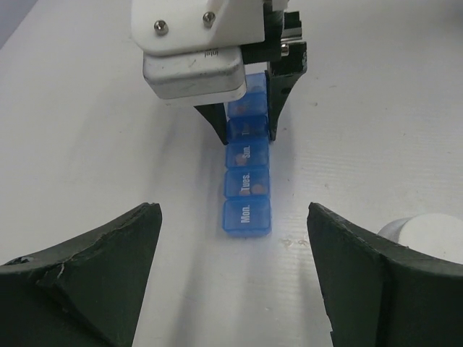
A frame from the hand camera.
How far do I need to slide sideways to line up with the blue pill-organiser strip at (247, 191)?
right 12 millimeters
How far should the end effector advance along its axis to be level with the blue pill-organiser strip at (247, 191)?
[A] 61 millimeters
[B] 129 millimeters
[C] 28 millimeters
A
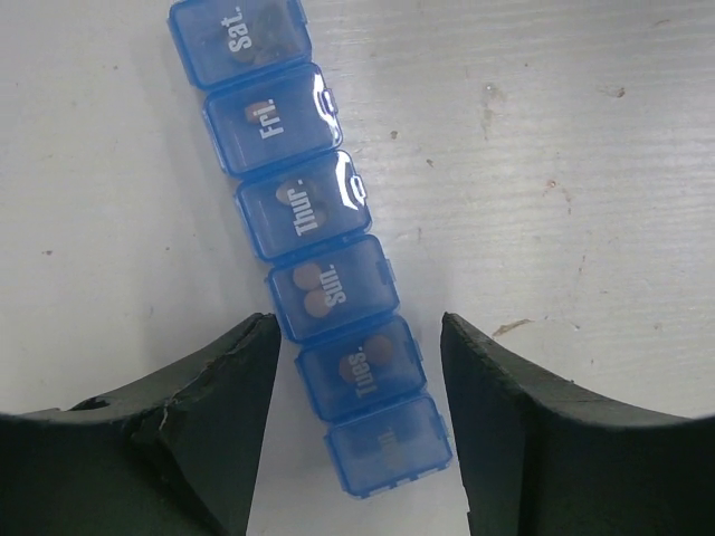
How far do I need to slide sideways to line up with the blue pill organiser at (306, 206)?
left 17 millimeters
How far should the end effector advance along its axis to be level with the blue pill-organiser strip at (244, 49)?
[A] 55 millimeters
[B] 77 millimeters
A
